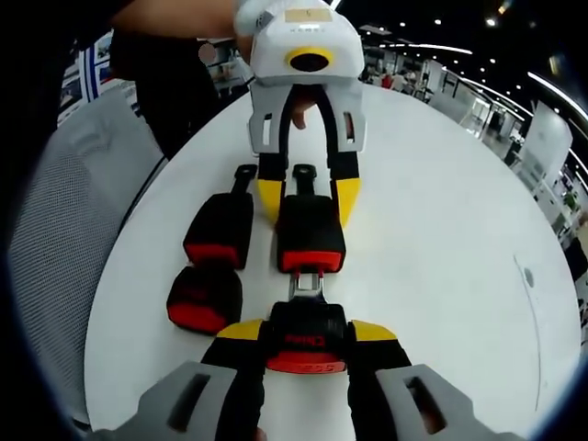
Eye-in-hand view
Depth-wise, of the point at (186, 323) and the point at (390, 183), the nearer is the point at (186, 323).
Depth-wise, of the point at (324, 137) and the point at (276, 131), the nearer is the point at (276, 131).
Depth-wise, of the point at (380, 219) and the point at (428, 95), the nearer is the point at (380, 219).
